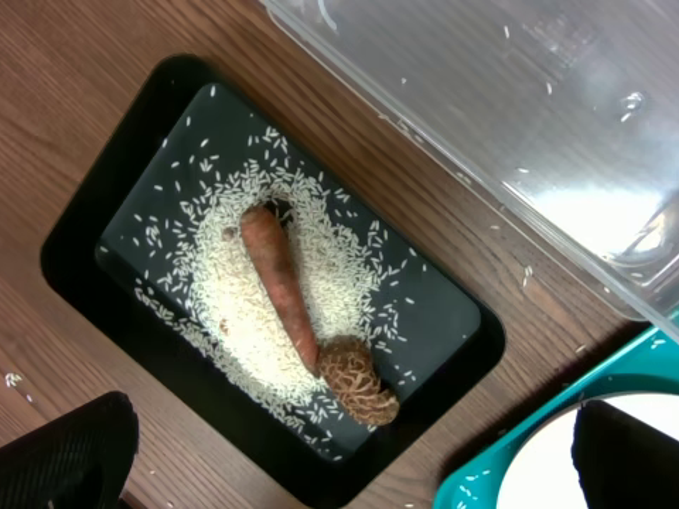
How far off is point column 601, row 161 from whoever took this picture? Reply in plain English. The estimated depth of point column 601, row 161 from the camera is 27.2 cm.
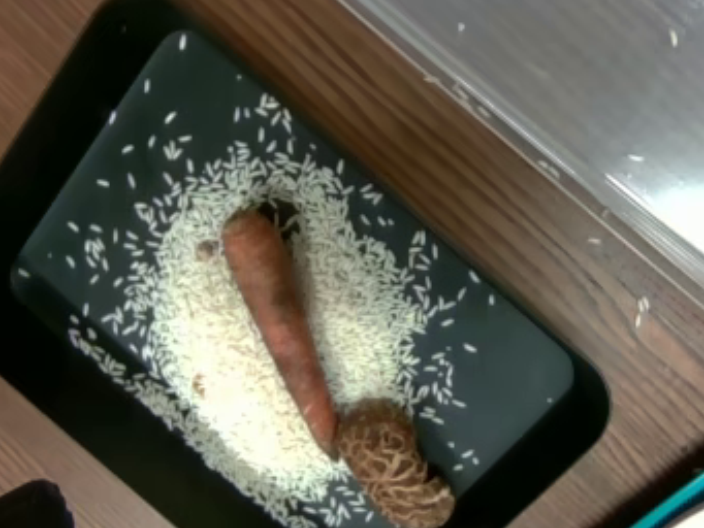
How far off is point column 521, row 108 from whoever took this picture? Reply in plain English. The estimated depth of point column 521, row 108 from the camera is 28.6 cm.
